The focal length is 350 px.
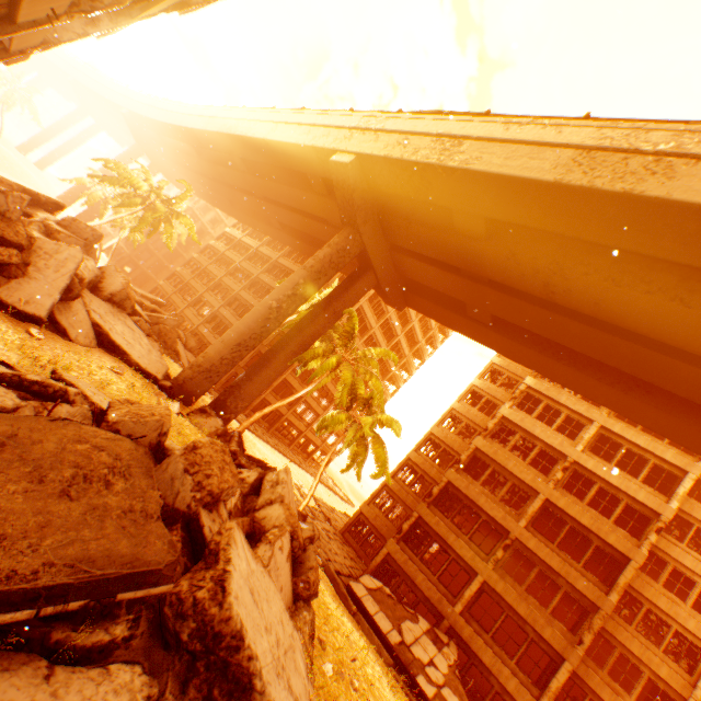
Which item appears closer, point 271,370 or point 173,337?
point 271,370

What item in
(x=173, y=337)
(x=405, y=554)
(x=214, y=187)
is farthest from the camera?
(x=214, y=187)

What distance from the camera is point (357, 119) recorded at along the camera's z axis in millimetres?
19172

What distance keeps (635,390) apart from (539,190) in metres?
10.6

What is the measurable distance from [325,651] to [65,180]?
165ft

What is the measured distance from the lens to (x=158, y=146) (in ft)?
156

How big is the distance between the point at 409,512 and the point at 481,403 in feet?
36.9

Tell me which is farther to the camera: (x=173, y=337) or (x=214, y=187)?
(x=214, y=187)

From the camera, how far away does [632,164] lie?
34.0ft

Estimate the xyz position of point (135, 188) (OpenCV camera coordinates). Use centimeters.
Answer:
(-1803, -1353, 2936)

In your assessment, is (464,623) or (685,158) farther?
(464,623)

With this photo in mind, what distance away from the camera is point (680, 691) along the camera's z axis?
1844 centimetres

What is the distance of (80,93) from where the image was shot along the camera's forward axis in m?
58.1

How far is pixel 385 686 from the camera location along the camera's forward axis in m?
11.7

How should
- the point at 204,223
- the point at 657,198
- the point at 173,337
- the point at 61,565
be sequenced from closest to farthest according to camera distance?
the point at 61,565
the point at 657,198
the point at 173,337
the point at 204,223

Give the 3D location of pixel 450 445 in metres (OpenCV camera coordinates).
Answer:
(8.56, 8.10, 29.95)

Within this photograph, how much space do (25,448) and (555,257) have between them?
53.3 ft

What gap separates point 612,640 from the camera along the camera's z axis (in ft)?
66.9

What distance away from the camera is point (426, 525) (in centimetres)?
2266

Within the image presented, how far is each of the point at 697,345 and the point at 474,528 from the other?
15.4 meters

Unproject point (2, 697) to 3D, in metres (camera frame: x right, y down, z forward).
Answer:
(-2.94, 2.93, 2.96)

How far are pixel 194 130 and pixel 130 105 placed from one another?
21695 mm

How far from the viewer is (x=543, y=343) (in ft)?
61.5
